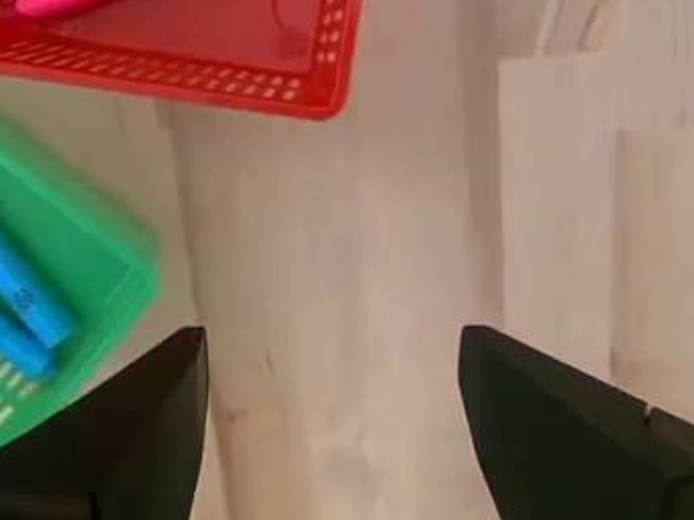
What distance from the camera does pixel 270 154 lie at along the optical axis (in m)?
0.279

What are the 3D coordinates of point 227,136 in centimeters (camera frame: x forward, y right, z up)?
(27.6, -5.2, 5.3)

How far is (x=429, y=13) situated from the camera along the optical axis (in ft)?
0.866

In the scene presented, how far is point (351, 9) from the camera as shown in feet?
0.690

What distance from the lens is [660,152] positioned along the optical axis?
281 mm

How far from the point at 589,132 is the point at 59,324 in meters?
0.241

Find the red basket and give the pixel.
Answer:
[298, 79]

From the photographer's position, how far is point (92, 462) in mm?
61

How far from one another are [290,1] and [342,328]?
0.469 ft

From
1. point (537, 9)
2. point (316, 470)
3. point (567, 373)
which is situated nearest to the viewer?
point (567, 373)

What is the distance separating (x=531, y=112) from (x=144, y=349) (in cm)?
20.1

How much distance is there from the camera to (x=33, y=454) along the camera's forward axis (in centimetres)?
6.2

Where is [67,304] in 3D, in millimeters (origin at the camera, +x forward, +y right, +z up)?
(294, -130, -21)

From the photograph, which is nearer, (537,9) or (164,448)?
(164,448)

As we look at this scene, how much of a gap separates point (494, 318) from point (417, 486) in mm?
93

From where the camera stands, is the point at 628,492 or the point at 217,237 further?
the point at 217,237

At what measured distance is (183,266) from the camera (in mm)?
292

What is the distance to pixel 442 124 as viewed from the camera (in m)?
0.276
